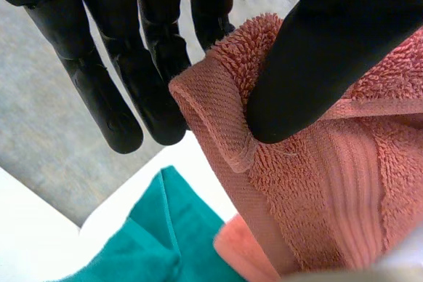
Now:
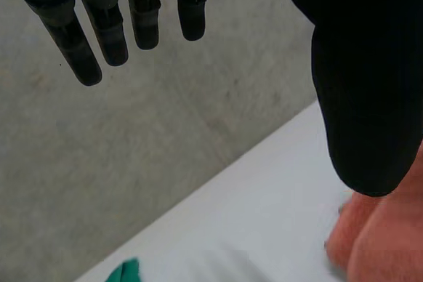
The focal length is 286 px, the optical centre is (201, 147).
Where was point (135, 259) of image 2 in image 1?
[171, 166]
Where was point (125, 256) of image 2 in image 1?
[159, 166]
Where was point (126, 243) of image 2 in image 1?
[157, 157]
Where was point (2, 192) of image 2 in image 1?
[35, 117]
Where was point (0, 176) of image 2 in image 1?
[29, 101]
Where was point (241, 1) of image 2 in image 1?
out of view
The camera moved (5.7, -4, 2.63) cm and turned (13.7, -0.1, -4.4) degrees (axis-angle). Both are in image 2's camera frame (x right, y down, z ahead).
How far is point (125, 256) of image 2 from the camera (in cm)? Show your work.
In image 1: (159, 166)
Lens distortion: small
With the camera's turn undone = (159, 166) rotated by (-13.7, 0.1, 4.4) degrees = (154, 234)
Disparity in x = 154 - 125 = 29 px
Pixels from centre = 154 - 201 = -47 px
Depth = (focal length * move right - pixels from centre * move ahead) / disparity = (286 * 5.7 - (-47) * 2.63) / 29 = (1630.2 - (-123.61)) / 29 = 1753.81 / 29 = 60.5 cm
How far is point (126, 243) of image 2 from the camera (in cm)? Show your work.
In image 1: (157, 157)
Lens distortion: small
With the camera's turn undone = (157, 157) rotated by (-13.7, 0.1, 4.4) degrees = (153, 224)
Disparity in x = 153 - 126 = 27 px
Pixels from centre = 153 - 201 = -48 px
Depth = (focal length * move right - pixels from centre * move ahead) / disparity = (286 * 5.7 - (-48) * 2.63) / 27 = (1630.2 - (-126.24)) / 27 = 1756.44 / 27 = 65.1 cm
